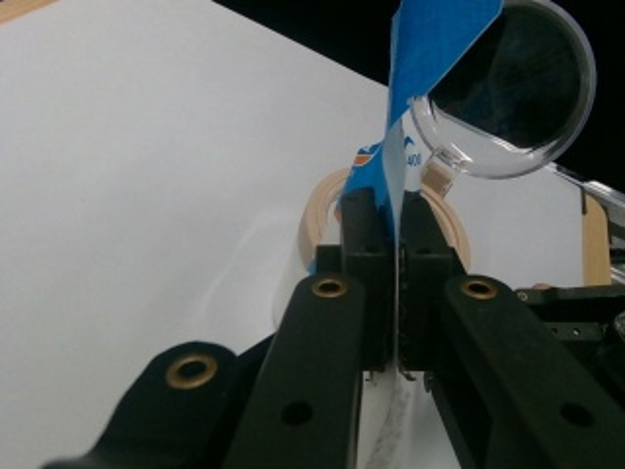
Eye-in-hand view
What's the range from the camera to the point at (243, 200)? 30.1 centimeters
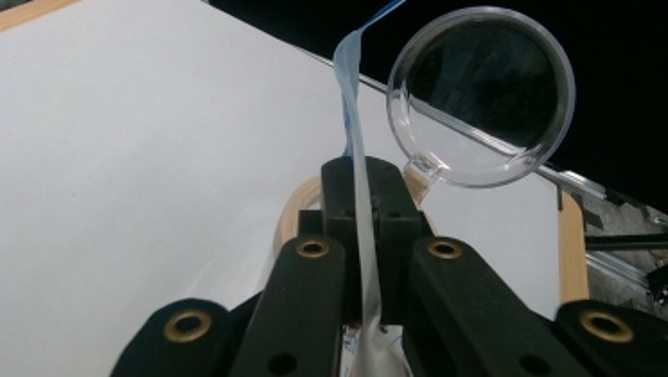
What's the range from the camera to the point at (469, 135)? 19.0 centimeters
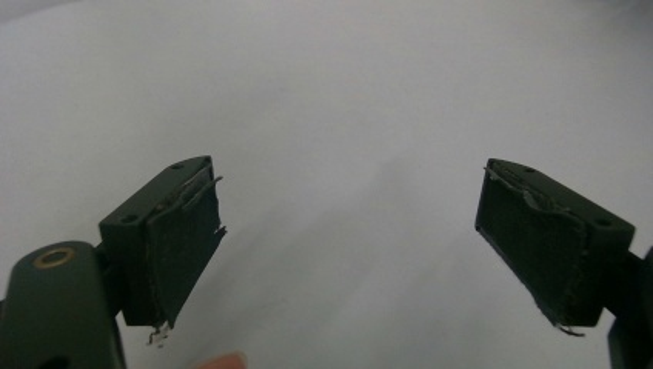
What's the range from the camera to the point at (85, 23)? 16.4 centimeters
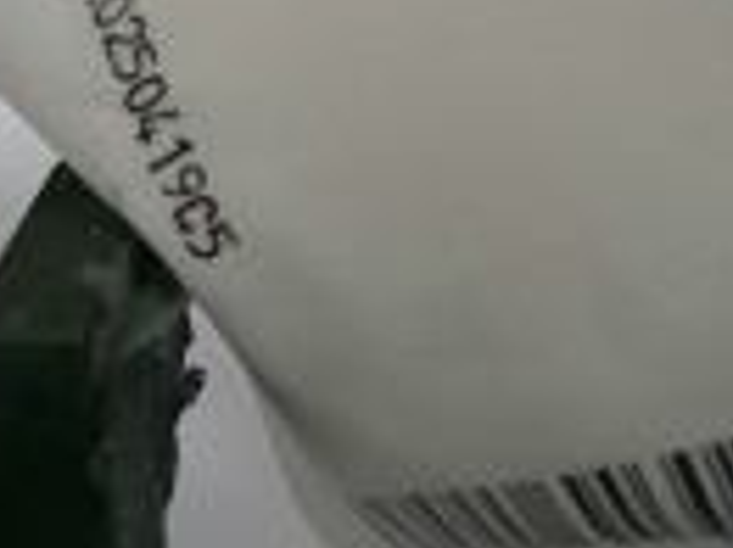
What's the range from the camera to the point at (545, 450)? 8.0 centimeters
